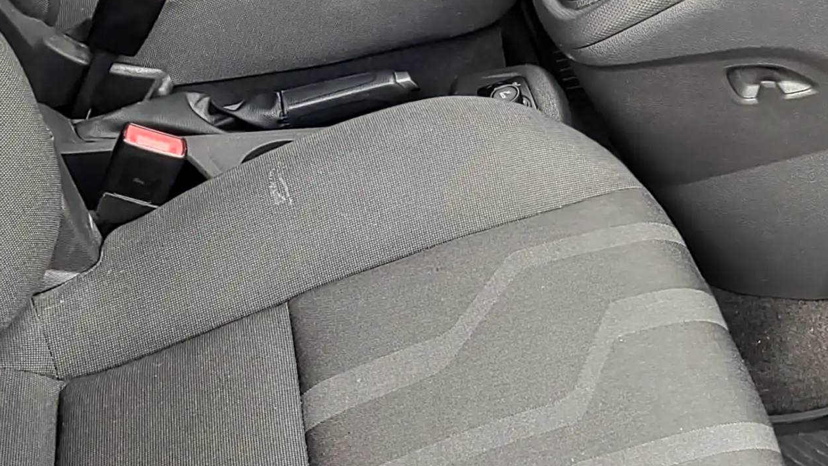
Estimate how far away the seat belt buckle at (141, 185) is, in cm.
101.4
